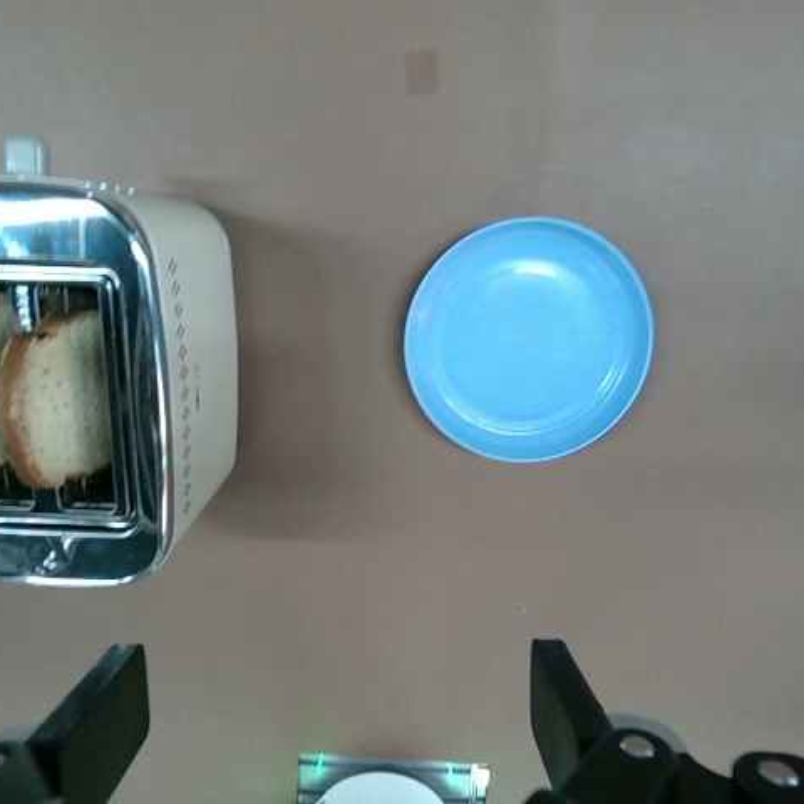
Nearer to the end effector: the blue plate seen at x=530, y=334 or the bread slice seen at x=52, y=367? bread slice
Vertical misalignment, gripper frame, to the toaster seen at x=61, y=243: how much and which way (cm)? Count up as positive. 13.6
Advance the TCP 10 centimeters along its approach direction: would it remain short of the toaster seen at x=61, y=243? yes
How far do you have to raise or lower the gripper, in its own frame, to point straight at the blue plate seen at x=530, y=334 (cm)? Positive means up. 9.1
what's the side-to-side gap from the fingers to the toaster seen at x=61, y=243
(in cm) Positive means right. -16.8
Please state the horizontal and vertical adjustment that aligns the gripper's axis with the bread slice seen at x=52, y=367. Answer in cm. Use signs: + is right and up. (-17.6, 6.8)
